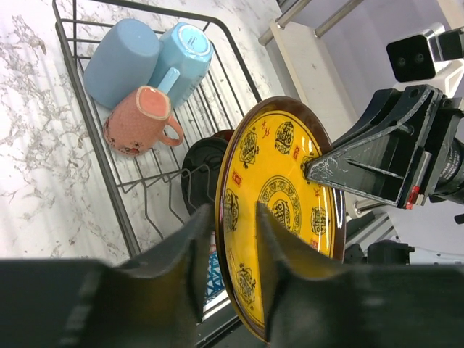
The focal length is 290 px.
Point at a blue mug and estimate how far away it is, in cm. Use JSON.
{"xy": [123, 61], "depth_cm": 32.7}
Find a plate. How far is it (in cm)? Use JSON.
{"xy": [279, 135], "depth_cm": 19.0}
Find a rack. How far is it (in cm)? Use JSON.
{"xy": [142, 184], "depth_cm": 40.8}
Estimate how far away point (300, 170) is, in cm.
21.3
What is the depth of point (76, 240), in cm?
33.7
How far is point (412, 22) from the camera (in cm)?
66.4
